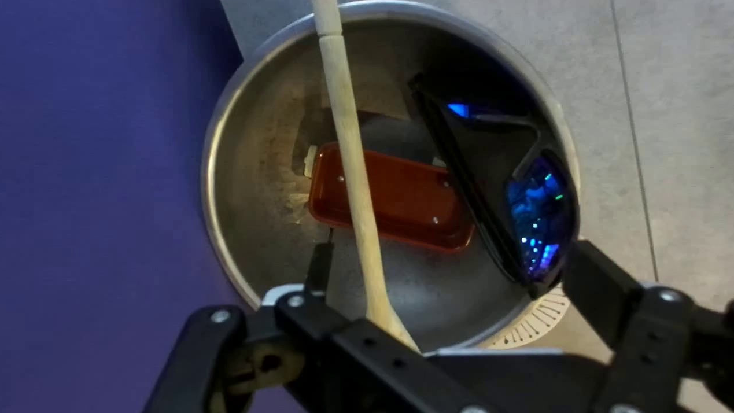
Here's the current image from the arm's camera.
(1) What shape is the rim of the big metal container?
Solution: The rim is round.
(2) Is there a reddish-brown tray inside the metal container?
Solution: Yes, there is one.
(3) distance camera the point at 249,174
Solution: 0.253m, roughly.
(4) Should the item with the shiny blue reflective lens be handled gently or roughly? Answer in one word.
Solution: Gently
